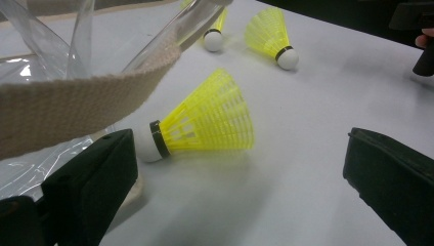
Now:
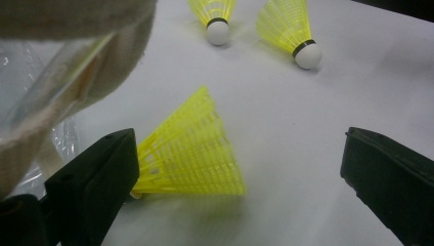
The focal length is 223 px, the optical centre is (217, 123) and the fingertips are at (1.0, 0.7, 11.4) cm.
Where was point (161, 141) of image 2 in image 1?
[192, 106]
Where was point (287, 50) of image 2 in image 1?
[270, 55]
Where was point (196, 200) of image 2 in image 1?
[212, 158]
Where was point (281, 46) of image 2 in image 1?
[266, 52]
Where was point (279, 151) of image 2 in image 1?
[272, 125]
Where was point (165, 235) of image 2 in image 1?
[192, 181]
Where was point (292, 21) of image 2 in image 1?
[274, 31]
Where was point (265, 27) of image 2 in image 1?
[252, 36]
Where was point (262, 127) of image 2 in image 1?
[257, 110]
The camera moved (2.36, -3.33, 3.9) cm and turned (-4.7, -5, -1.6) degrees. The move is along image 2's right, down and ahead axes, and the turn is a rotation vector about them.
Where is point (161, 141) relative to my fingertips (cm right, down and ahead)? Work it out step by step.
Same point in image 1: (192, 106)
Lens distortion: small
Without the rotation = (192, 106) rotated by (4.7, 5, 1.6) degrees = (212, 87)
Disparity in y = 87 - 141 = -54 px
Pixels from centre = 87 - 123 = -36 px
Depth = (focal length * move down - pixels from centre * move ahead) / disparity = (223 * (-3.33) - (-36) * 3.9) / (-54) = (-742.59 - (-140.4)) / (-54) = -602.19 / (-54) = 11.2 cm
Right of the camera = (x - centre x) * depth / focal length = (161 - 217) * 11.2 / 223 = -2.8 cm
Down from the camera = (y - centre y) * depth / focal length = (141 - 123) * 11.2 / 223 = 0.9 cm
From the fingertips = (right, down, depth) - fingertips = (-2.8, 0.9, 11.2) - (1.0, 0.7, 11.4) = (-3.8, 0.2, -0.2) cm
Would closing now pinch that exact spot? maybe
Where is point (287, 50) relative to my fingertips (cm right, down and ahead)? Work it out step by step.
Same point in image 1: (270, 55)
Lens distortion: small
Without the rotation = (270, 55) rotated by (4.7, 5, 1.6) degrees = (295, 34)
Disparity in y = 34 - 50 = -16 px
Pixels from centre = 34 - 123 = -89 px
Depth = (focal length * move down - pixels from centre * move ahead) / disparity = (223 * (-3.33) - (-89) * 3.9) / (-16) = (-742.59 - (-347.1)) / (-16) = -395.49 / (-16) = 24.7 cm
Right of the camera = (x - centre x) * depth / focal length = (287 - 217) * 24.7 / 223 = 7.8 cm
Down from the camera = (y - centre y) * depth / focal length = (50 - 123) * 24.7 / 223 = -8.1 cm
From the fingertips = (right, down, depth) - fingertips = (7.8, -8.1, 24.7) - (1.0, 0.7, 11.4) = (6.8, -8.8, 13.3) cm
Would closing now pinch that exact spot? no
